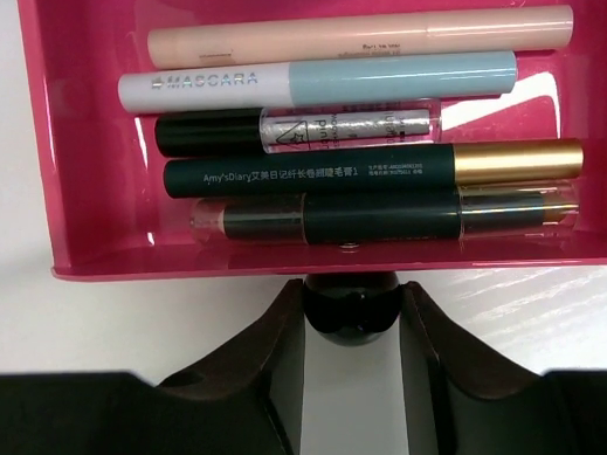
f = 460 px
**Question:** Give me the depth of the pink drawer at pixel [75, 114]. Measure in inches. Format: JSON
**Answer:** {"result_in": 5.6}

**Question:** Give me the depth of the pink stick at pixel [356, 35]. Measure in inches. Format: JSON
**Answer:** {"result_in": 5.8}

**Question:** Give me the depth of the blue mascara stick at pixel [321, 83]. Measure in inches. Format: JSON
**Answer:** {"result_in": 5.7}

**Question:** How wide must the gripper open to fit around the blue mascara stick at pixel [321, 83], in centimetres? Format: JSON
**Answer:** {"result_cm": 1.4}

